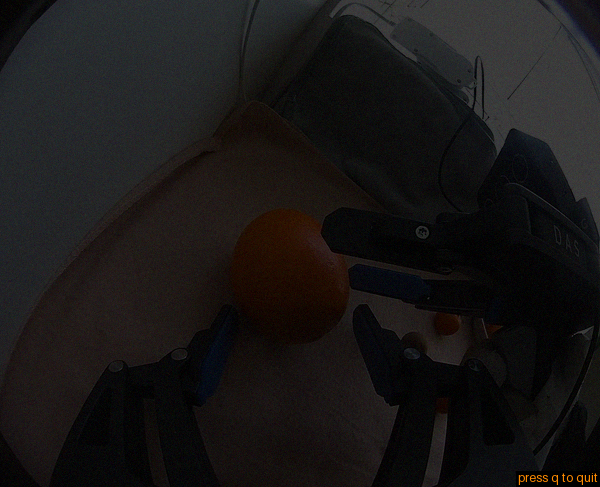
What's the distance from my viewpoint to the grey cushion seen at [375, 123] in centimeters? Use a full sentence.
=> The camera sees the grey cushion seen at [375, 123] at a depth of 23.9 centimeters.
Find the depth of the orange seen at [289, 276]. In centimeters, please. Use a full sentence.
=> The z-distance from the camera to the orange seen at [289, 276] is 10.1 centimeters.
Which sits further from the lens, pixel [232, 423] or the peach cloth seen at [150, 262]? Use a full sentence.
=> In this photo, of the peach cloth seen at [150, 262] and pixel [232, 423], the more distant one is the peach cloth seen at [150, 262].
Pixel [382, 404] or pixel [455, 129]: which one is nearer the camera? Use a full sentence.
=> Between pixel [382, 404] and pixel [455, 129], the one closer to the camera is pixel [382, 404].
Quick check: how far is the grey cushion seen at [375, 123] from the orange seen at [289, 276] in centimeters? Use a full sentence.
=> The vector from the grey cushion seen at [375, 123] to the orange seen at [289, 276] has a length of 23.6 centimeters.
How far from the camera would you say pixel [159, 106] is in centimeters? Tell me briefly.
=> Along the camera's viewing axis, pixel [159, 106] is 9.2 centimeters out.
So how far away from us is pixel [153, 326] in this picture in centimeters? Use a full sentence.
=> In this image, the depth of pixel [153, 326] is roughly 9.3 centimeters.
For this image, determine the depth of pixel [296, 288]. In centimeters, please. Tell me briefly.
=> Pixel [296, 288] lies at roughly 10.1 centimeters from the camera.
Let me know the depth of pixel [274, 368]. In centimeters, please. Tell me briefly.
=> Pixel [274, 368] has a depth from the camera of 11.5 centimeters.
